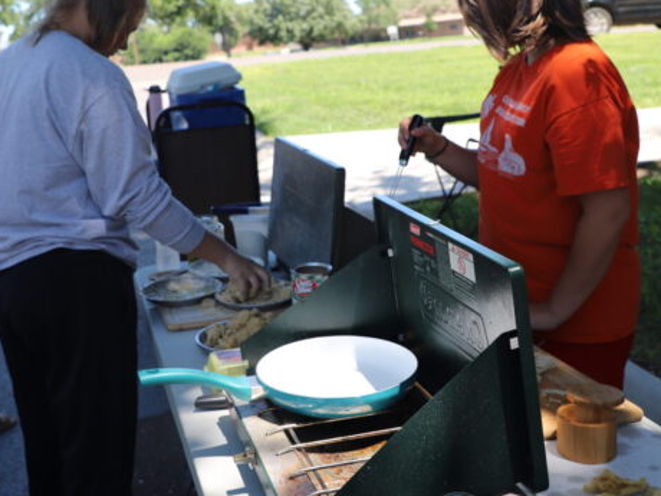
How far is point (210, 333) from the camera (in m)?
2.159
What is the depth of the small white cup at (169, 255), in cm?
287.9
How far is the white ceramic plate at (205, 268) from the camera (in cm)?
283.6
